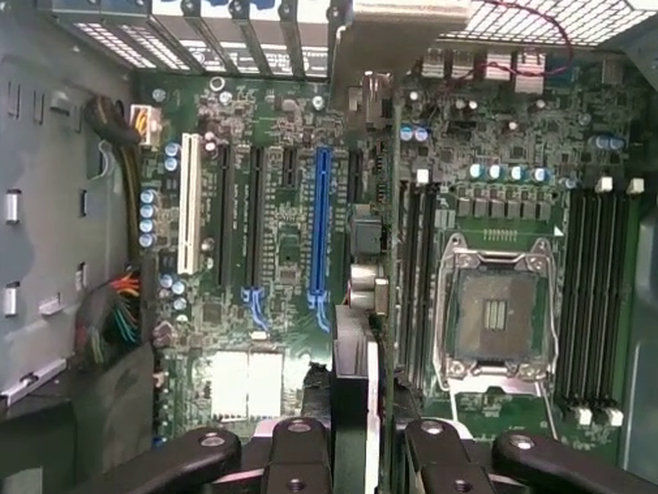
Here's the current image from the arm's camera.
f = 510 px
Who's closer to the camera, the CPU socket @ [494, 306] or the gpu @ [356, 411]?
The gpu.
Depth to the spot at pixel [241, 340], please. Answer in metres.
0.333 m.
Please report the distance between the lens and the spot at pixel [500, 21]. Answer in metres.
0.250 m.
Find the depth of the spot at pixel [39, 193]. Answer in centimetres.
22.6 cm.
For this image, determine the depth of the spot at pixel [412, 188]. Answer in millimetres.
322 mm.
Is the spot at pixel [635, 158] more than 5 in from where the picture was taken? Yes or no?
Yes.
